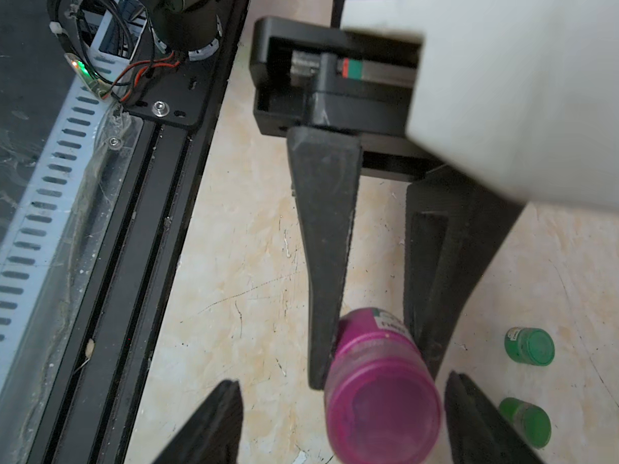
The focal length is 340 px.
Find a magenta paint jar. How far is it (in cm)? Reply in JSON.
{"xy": [382, 401], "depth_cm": 9.5}
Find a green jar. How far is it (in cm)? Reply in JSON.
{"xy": [531, 349], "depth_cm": 33.9}
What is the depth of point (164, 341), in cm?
29.1
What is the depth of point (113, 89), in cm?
33.2
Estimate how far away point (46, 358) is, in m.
0.265
